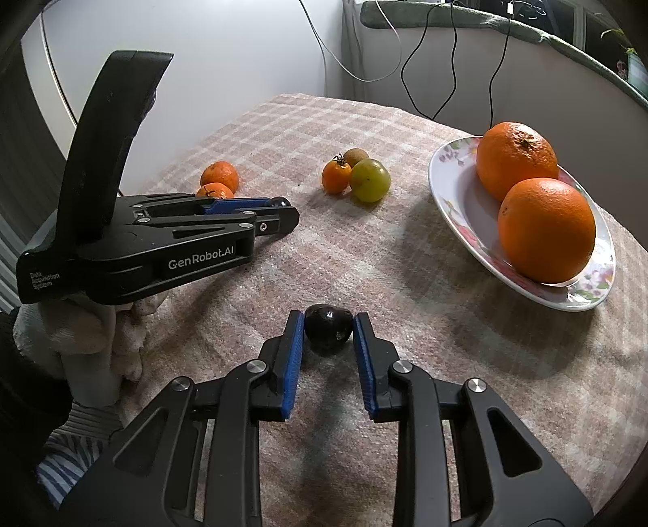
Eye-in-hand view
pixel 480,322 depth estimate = 4.9 in.
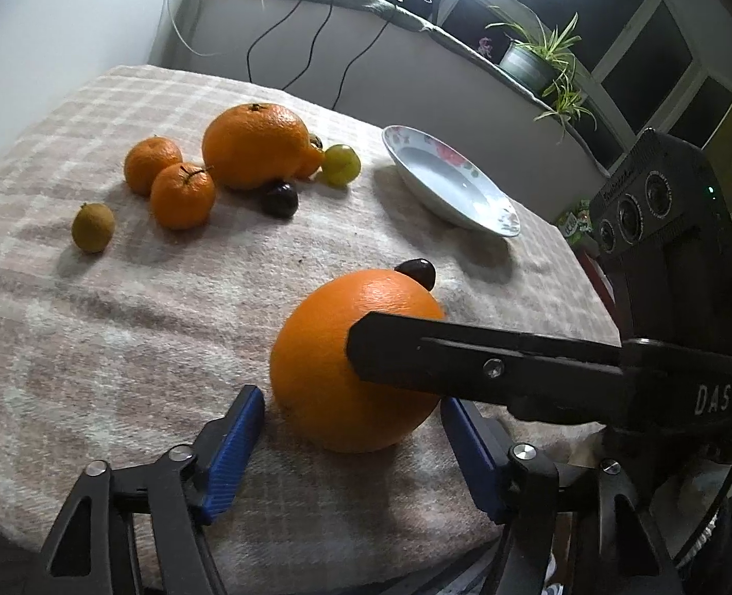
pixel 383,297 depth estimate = 4.2 in.
